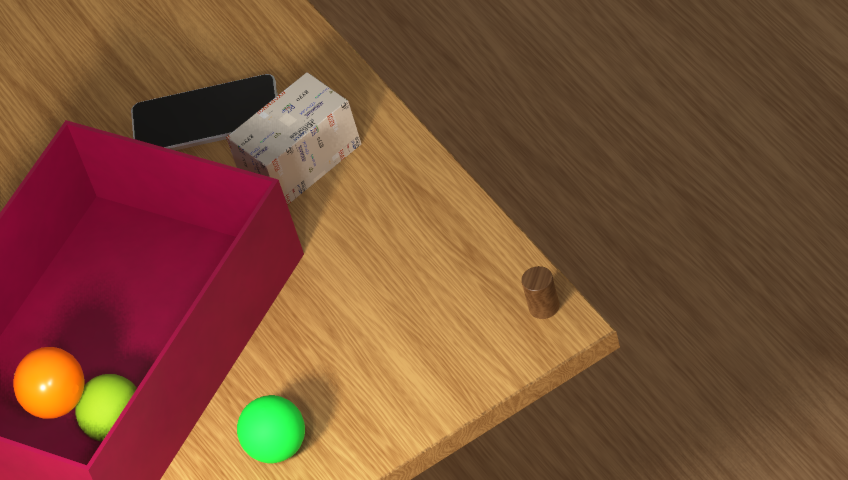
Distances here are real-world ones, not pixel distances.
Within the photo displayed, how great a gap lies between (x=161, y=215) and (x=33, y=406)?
33.2 cm

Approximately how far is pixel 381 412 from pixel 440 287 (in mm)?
162

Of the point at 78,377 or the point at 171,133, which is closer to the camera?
the point at 78,377

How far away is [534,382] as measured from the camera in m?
3.19

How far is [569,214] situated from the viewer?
13.852 ft

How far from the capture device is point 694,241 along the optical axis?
13.627 feet

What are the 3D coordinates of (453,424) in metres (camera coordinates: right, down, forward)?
(0.029, 0.181, 3.179)

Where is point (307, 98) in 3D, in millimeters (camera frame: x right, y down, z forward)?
(-122, -148, 3397)

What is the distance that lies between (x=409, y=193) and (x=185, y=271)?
247mm

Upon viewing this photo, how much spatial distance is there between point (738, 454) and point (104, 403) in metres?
1.02

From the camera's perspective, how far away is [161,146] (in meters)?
3.48

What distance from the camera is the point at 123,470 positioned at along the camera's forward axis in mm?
3134

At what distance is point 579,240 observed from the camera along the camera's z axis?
13.749 feet

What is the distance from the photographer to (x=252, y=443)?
314.9cm

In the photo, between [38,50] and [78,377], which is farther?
[38,50]

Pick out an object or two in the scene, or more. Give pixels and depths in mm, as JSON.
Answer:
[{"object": "cylinder", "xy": [540, 292], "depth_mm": 3209}, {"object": "phone", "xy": [201, 112], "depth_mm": 3502}]

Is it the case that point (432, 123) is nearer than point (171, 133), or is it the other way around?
point (171, 133)

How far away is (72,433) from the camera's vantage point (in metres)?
3.26
